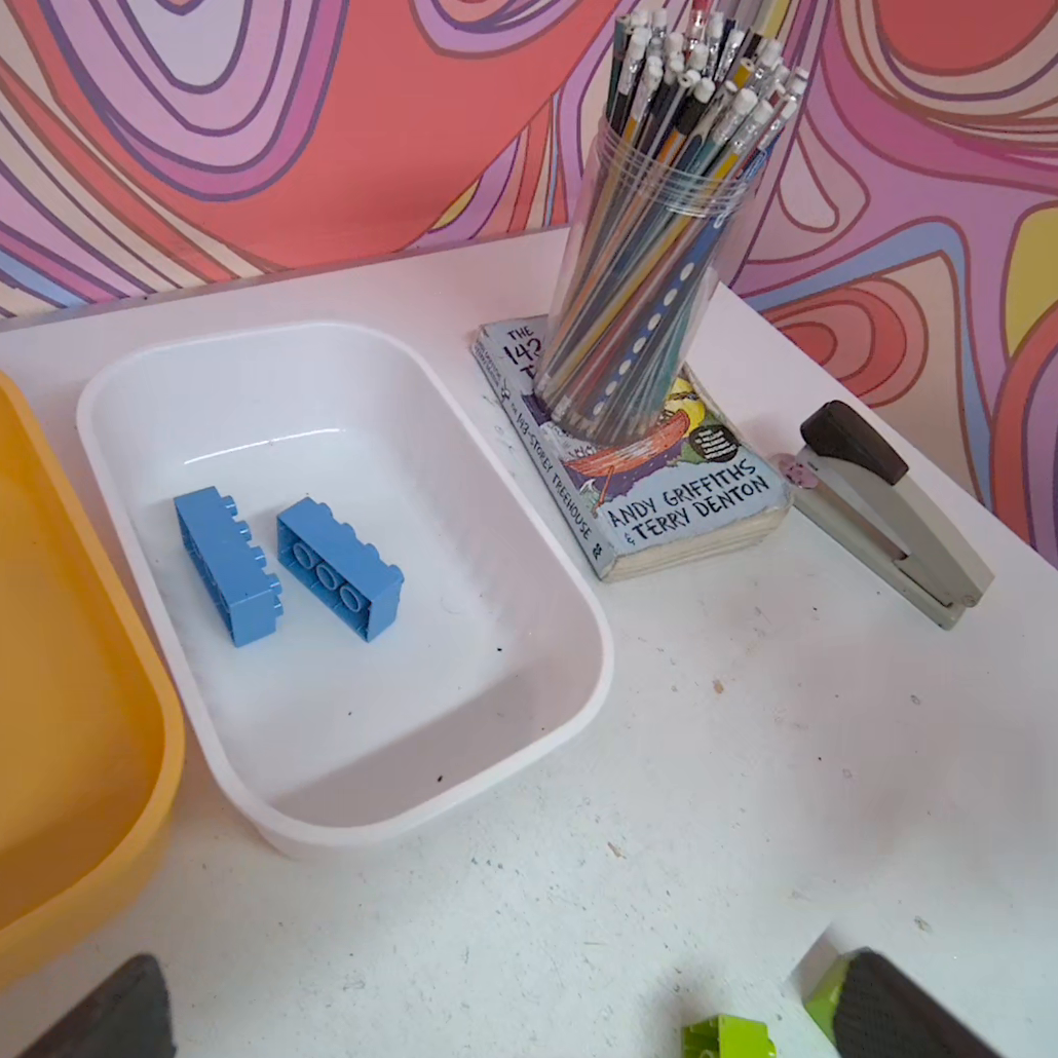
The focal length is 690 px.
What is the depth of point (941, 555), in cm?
42.3
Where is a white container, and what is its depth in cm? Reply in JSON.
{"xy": [351, 733], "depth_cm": 30.6}
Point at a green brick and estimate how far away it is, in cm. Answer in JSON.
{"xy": [728, 1046], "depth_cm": 24.4}
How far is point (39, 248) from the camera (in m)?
0.413
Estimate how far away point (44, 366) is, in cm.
38.6
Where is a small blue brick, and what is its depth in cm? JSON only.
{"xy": [228, 558], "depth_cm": 30.3}
